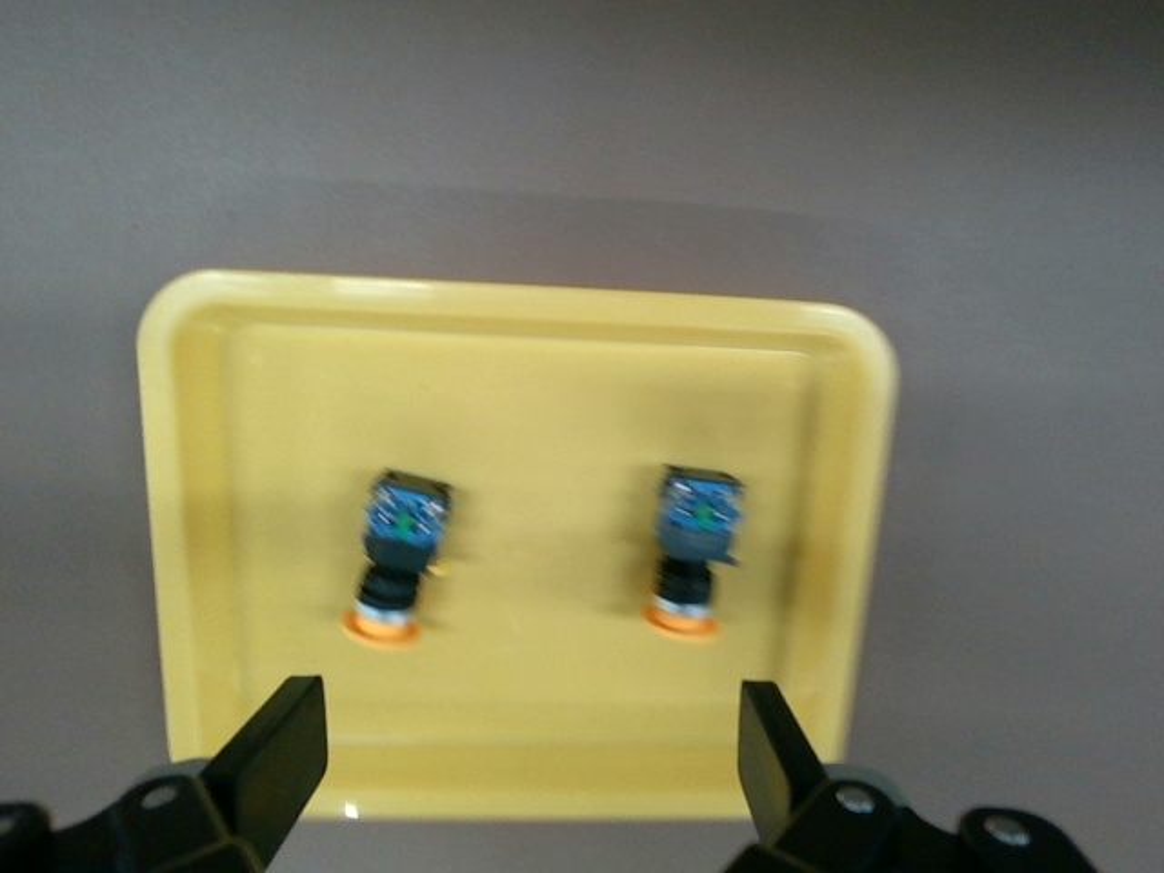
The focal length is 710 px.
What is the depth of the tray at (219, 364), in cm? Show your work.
Real span ≈ 33.9 cm
Opposite edges: (152, 538), (869, 576)
Span in the image = sqrt((869 - 152)^2 + (576 - 538)^2) = 718 px
Distance = focal length * real span / span in the image = 710 * 33.9 / 718 = 33.5 cm
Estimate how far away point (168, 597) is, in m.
0.33
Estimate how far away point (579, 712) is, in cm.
38.0
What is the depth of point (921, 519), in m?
0.37
